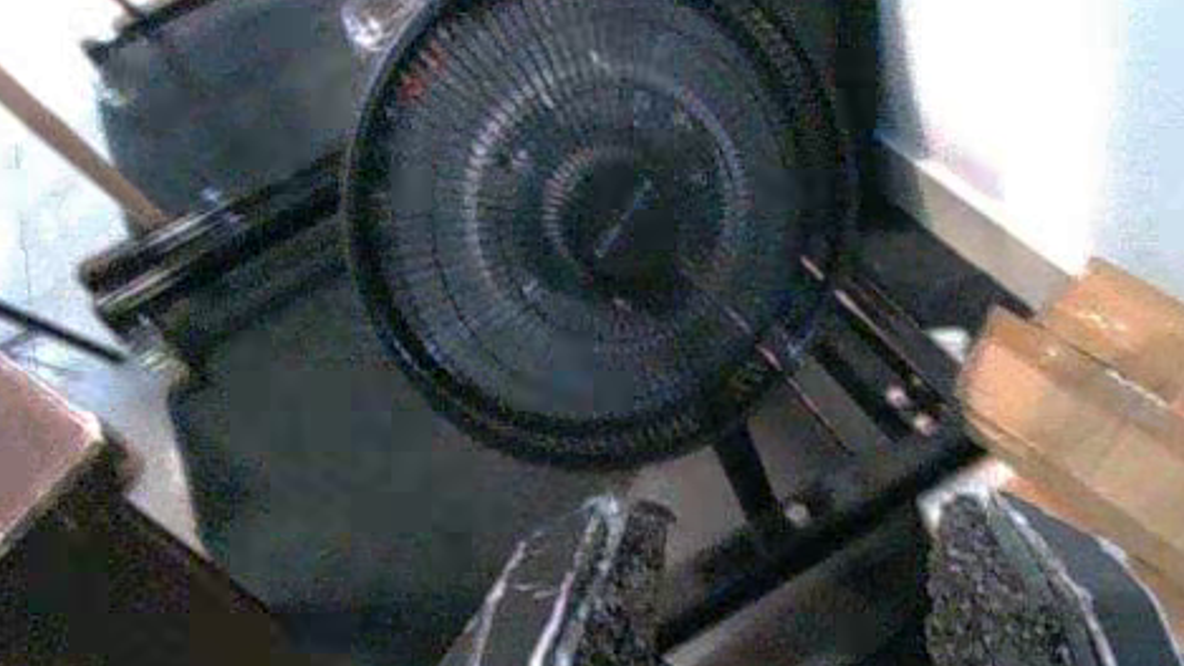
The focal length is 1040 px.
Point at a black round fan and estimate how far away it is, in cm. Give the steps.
Pixel: (599, 195)
Edges: (416, 22), (773, 379)
Apparent size = √((773 - 416)² + (379 - 22)²) = 505 px
Physical size ≈ 32.6 cm
Distance = focal length · physical size / apparent size = 1040 · 32.6 / 505 = 67.1 cm
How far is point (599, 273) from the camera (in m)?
0.663
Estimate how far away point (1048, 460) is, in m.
0.762
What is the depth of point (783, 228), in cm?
71.2
